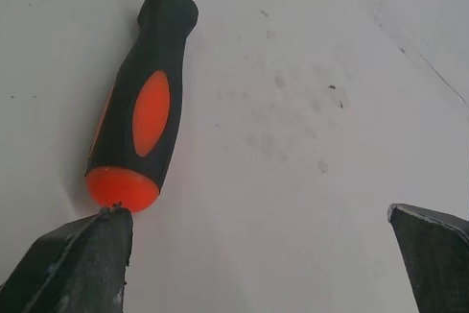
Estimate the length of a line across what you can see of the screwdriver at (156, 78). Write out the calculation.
Real size ≈ 2.2 cm
Endpoints: (120, 67), (181, 86)
Size in the image = √((181 − 120)² + (86 − 67)²) = 64 px
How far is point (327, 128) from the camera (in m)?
0.213
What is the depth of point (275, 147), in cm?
18.6
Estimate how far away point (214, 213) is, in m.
0.151
